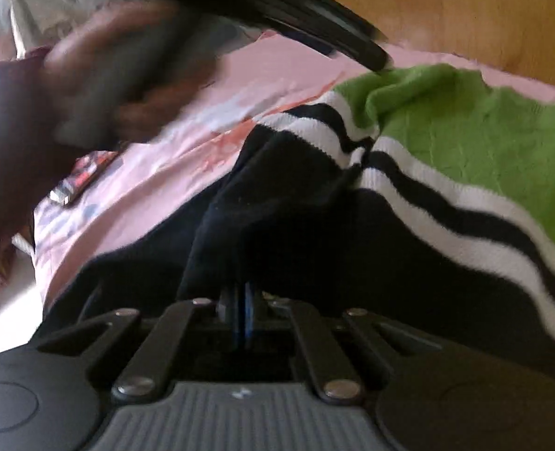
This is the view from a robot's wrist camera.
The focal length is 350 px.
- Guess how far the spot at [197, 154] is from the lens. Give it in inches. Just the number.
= 16.0
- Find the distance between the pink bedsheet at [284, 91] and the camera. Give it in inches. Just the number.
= 19.3
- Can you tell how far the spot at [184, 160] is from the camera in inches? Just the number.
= 15.9
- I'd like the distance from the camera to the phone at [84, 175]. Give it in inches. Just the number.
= 17.9
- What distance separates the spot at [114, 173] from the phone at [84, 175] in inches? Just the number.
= 2.2
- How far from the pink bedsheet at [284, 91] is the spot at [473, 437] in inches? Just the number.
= 19.9
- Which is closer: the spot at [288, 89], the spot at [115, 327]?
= spot at [115, 327]
